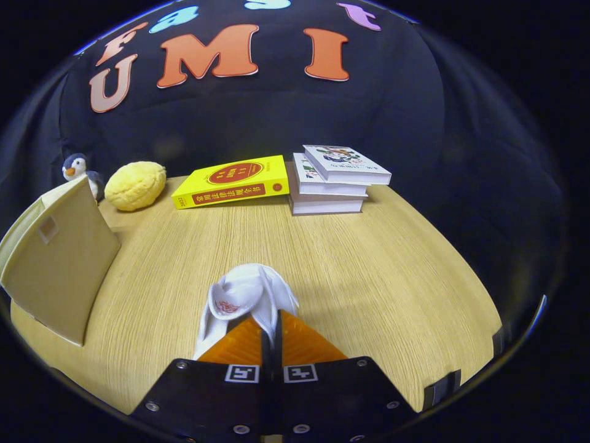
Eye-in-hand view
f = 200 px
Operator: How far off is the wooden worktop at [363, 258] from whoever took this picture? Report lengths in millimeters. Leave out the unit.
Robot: 307
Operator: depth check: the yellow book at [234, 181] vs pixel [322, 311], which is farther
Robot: yellow book at [234, 181]
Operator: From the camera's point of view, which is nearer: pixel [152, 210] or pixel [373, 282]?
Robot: pixel [373, 282]
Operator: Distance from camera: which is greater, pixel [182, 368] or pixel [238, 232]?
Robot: pixel [238, 232]
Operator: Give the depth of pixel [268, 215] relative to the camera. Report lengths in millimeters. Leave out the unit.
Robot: 414
